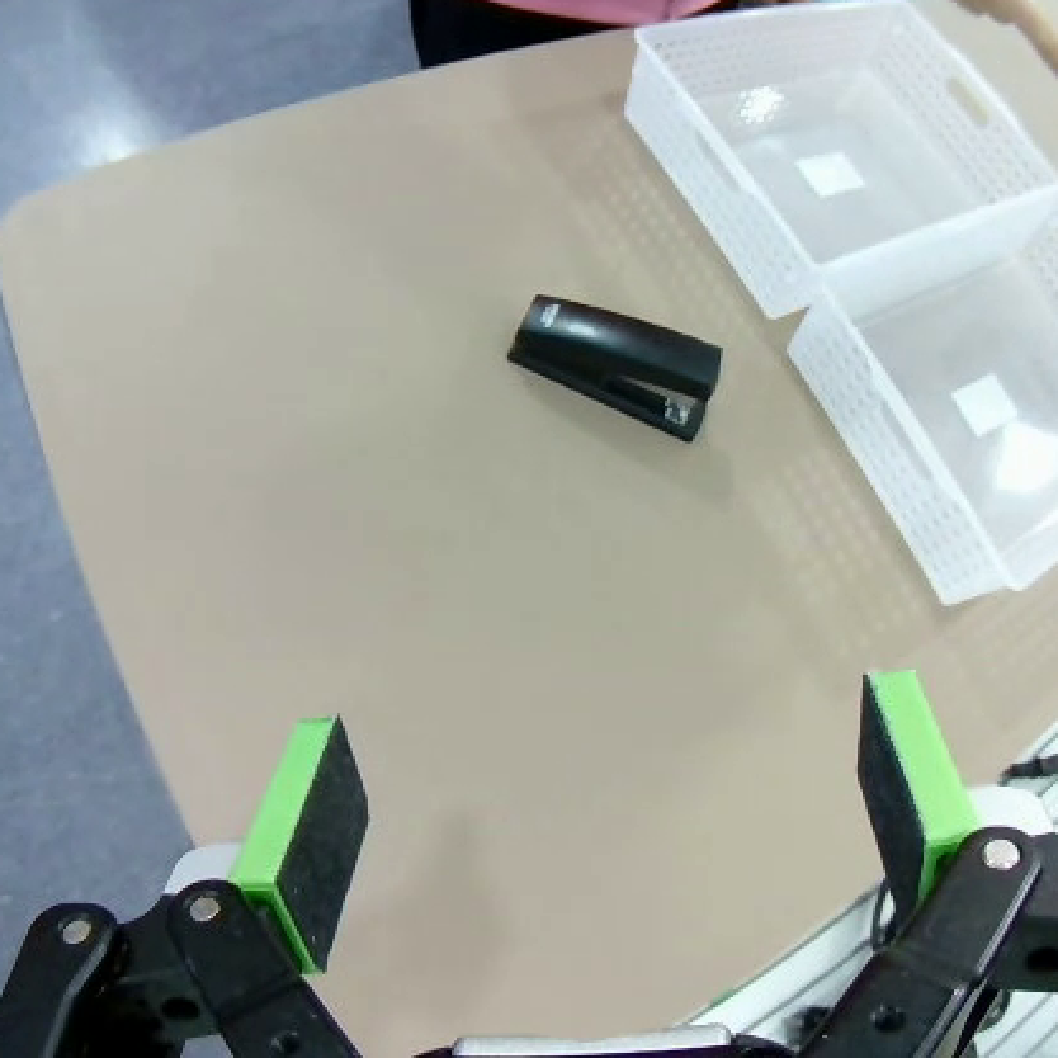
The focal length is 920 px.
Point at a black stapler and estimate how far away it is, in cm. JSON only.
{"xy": [648, 371], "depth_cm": 49.6}
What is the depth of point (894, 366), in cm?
58.4
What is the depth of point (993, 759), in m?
0.485
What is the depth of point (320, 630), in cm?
45.4
